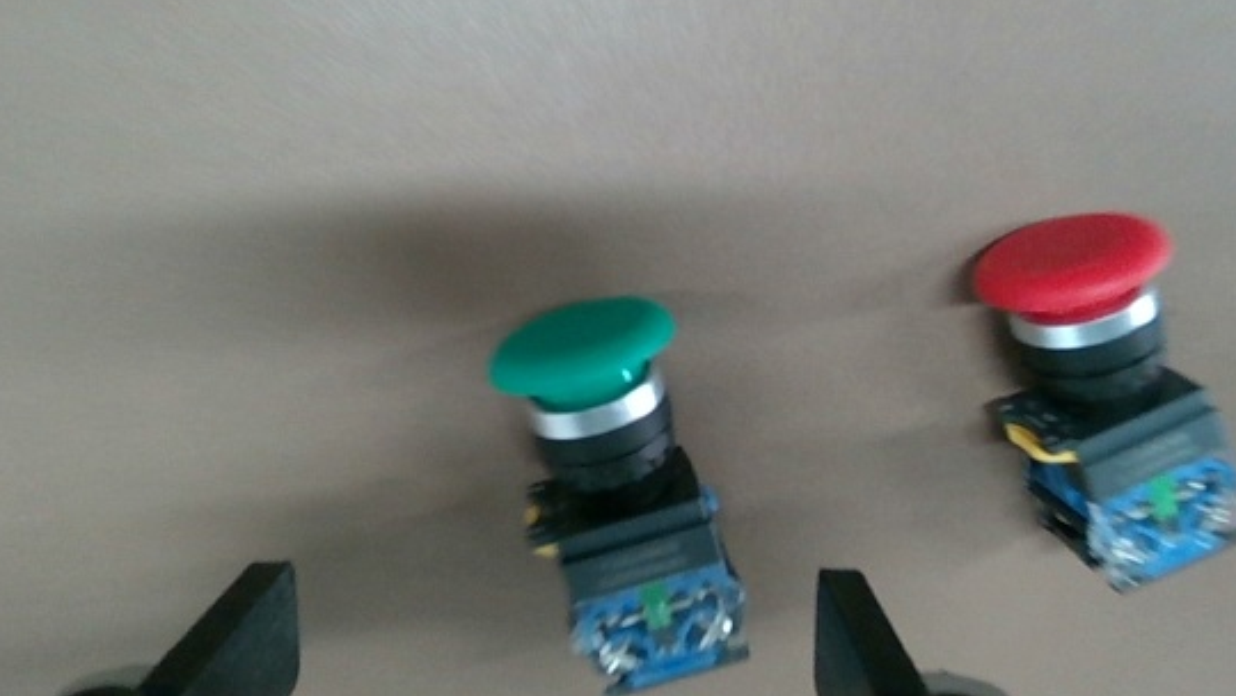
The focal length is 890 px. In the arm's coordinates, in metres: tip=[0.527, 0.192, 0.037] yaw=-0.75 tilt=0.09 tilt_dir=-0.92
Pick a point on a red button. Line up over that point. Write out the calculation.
Red button: pixel (1097, 394)
Going straight down, the gripper lands at: (562, 548)
Gap right in the image: about 0.116 m
Gap up in the image: about 0.027 m
Image right, in the arm's axes = (cos(yaw), sin(yaw)) = (cos(-0.75), sin(-0.75)) = (0.732, -0.682)
Image up, in the arm's axes = (-sin(yaw), cos(yaw)) = (0.682, 0.732)
Move = gap right * image right + gap up * image up = 0.116 * (0.732, -0.682) + 0.027 * (0.682, 0.732) = (0.103, -0.059) m
New position = tip + move = (0.527, 0.192) + (0.103, -0.059) = (0.630, 0.133) m
Length of the move = sqrt(0.103^2 + (-0.059)^2) = 0.119 m
Lined up before moving (within 0.02 m)? 0.119 >= 0.02, so no
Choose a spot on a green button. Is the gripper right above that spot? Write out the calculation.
Green button: pixel (614, 484)
Going straight down, the gripper lands at: (562, 548)
Gap right in the image: about 0.010 m
Gap up in the image: about 0.014 m
Image right, in the arm's axes = (cos(yaw), sin(yaw)) = (cos(-0.75), sin(-0.75)) = (0.732, -0.682)
Image up, in the arm's axes = (-sin(yaw), cos(yaw)) = (0.682, 0.732)
Move = gap right * image right + gap up * image up = 0.010 * (0.732, -0.682) + 0.014 * (0.682, 0.732) = (0.017, 0.003) m
New position = tip + move = (0.527, 0.192) + (0.017, 0.003) = (0.544, 0.195) m
Length of the move = sqrt(0.017^2 + 0.003^2) = 0.017 m
Lined up (within 0.02 m)? 0.017 < 0.02, so yes
